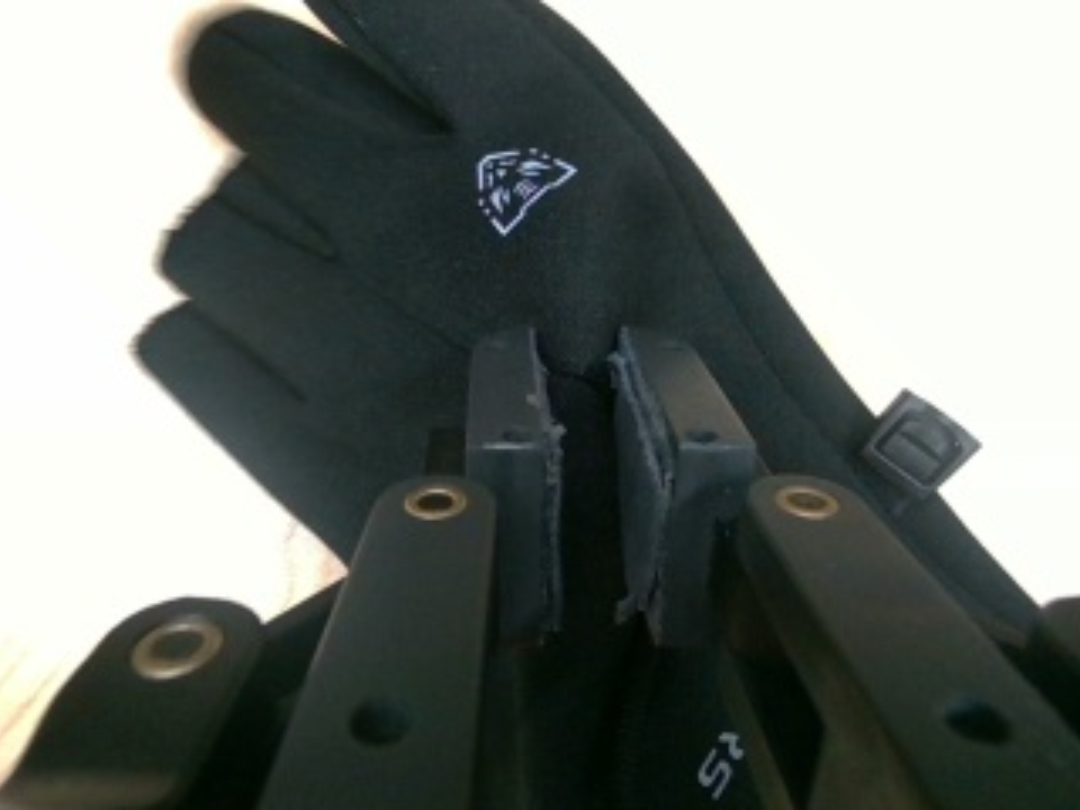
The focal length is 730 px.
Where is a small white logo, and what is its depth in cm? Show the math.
Location: (518, 173)
Edges: (481, 208), (541, 153)
Apparent span = √((541 - 481)² + (208 - 153)²) = 81 px
Real span ≈ 1.3 cm
Depth = focal length · real span / apparent span = 730 · 1.3 / 81 = 11.7 cm
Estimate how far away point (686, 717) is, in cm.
10.9
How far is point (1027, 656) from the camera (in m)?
0.062
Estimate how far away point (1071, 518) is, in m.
0.140
